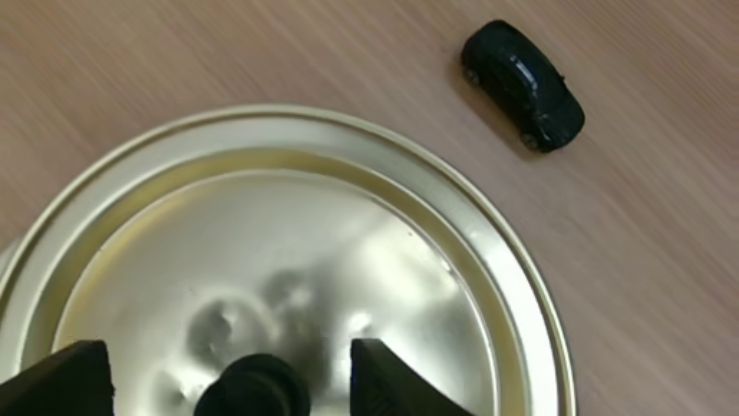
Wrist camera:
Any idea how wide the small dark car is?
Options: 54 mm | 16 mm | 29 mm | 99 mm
29 mm
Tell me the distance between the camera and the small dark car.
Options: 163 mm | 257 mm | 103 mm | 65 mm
257 mm
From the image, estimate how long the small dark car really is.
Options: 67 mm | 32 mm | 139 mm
67 mm
